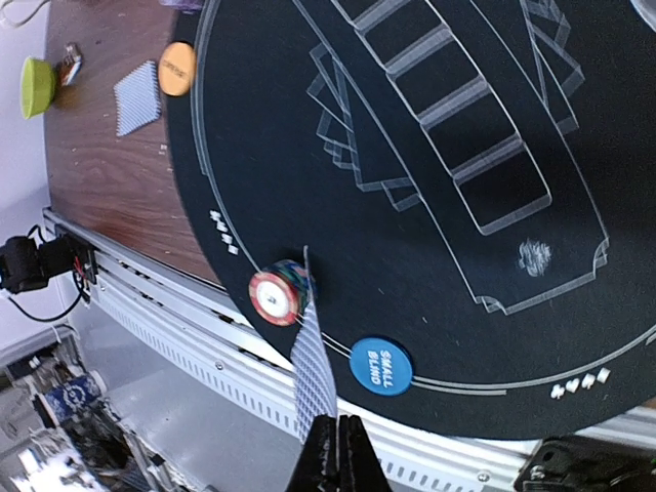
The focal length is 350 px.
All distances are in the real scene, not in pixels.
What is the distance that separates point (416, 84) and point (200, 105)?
17.9cm

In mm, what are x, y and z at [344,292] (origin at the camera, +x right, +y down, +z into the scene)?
(8, 34, 238)

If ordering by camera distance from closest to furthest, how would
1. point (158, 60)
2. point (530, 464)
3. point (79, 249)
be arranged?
point (530, 464) → point (158, 60) → point (79, 249)

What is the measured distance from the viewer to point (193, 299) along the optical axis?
339 mm

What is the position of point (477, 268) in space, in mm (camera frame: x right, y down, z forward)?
(83, 14, 188)

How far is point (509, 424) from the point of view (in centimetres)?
19.9

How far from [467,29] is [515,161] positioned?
0.08 meters

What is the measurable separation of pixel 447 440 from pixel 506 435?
4.8 cm

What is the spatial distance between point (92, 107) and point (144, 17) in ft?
0.53

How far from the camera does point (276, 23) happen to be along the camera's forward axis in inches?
8.11

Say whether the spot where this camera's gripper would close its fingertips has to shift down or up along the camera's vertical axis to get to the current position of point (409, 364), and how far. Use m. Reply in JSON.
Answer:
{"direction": "down", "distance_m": 0.027}

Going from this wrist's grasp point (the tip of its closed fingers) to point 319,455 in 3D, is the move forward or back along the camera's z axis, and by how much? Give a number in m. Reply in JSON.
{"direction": "back", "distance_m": 0.022}

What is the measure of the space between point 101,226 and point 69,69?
0.26m

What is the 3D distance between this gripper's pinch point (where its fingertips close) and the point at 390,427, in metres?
0.19

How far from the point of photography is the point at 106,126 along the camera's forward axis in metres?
0.35

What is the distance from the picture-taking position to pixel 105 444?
8.784 feet

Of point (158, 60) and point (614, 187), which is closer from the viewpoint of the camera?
point (614, 187)

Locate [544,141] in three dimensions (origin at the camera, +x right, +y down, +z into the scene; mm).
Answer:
(109, -52, 152)

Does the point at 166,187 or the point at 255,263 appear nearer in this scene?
the point at 255,263

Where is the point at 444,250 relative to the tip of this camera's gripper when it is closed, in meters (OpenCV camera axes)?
(0.063, -0.050, 0.104)

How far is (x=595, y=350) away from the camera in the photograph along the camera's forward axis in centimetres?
16.1

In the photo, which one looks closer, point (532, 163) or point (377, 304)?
point (532, 163)

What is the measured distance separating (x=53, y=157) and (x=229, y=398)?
53.7 centimetres

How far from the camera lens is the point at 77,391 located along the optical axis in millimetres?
584

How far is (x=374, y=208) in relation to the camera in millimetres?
210

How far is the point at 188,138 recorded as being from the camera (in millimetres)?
277

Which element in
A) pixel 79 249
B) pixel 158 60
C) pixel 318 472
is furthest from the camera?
pixel 79 249
